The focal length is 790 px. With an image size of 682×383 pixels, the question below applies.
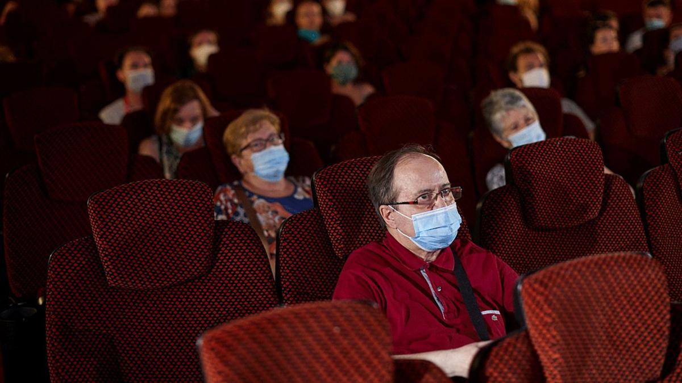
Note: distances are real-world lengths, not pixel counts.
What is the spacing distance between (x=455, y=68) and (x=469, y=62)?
0.46 m

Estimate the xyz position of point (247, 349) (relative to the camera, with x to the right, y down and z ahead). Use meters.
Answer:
(-0.16, 0.27, 1.35)

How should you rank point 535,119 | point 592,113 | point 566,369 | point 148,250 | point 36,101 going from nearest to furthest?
point 566,369 → point 148,250 → point 535,119 → point 36,101 → point 592,113

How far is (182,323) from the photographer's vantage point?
2.00 meters

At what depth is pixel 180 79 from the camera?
4.29 metres

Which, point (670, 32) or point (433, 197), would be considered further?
point (670, 32)

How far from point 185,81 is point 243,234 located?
6.80ft

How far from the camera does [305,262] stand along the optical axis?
6.93 feet

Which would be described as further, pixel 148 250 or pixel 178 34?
pixel 178 34

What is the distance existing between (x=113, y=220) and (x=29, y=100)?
7.23 ft

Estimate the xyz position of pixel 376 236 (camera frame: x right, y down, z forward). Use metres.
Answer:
(0.10, 0.12, 2.17)

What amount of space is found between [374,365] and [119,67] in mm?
3821

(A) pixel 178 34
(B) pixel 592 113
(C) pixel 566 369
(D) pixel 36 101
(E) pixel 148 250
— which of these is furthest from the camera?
(A) pixel 178 34

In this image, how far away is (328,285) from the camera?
212 centimetres

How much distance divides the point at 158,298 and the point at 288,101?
97.9 inches

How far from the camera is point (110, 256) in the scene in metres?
1.91

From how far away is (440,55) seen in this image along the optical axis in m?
5.82

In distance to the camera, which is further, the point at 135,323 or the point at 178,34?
the point at 178,34

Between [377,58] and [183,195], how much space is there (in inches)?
172

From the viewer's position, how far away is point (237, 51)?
5.03 metres

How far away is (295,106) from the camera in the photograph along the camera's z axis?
4.34 m

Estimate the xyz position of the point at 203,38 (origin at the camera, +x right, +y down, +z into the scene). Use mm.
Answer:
(-958, -1067, 5500)

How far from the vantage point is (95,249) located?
197 cm
